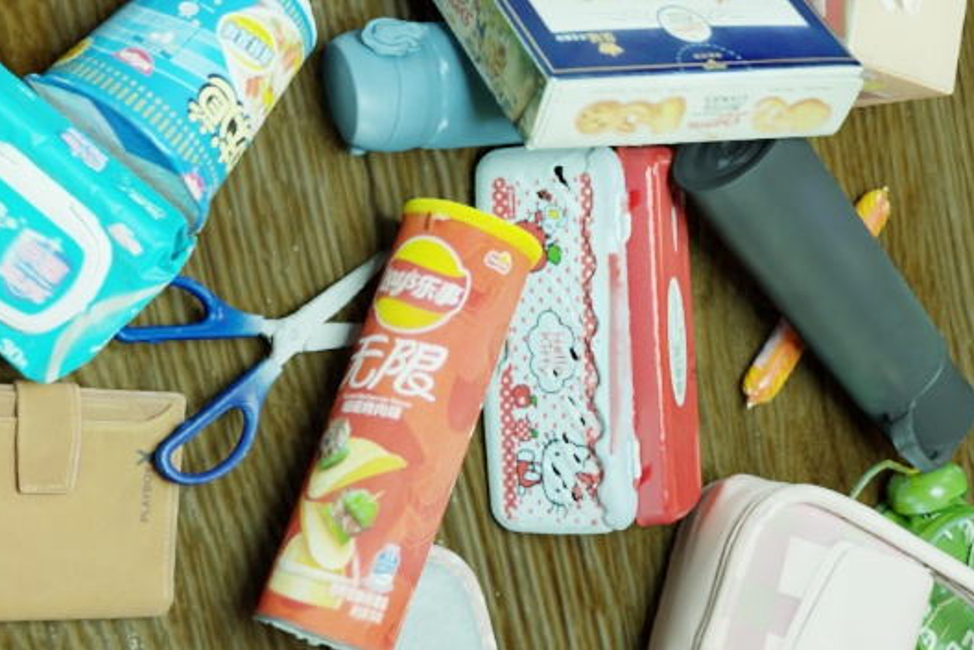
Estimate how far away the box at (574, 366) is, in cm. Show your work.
Edges: (581, 148), (596, 533)
Actual size ≈ 20.4 cm
Size in the image = √((596 − 581)² + (533 − 148)²) = 385 px
Focal length ≈ 1690 px
Distance = focal length × actual size ÷ size in the image = 1690 × 20.4 ÷ 385 = 89.5 cm
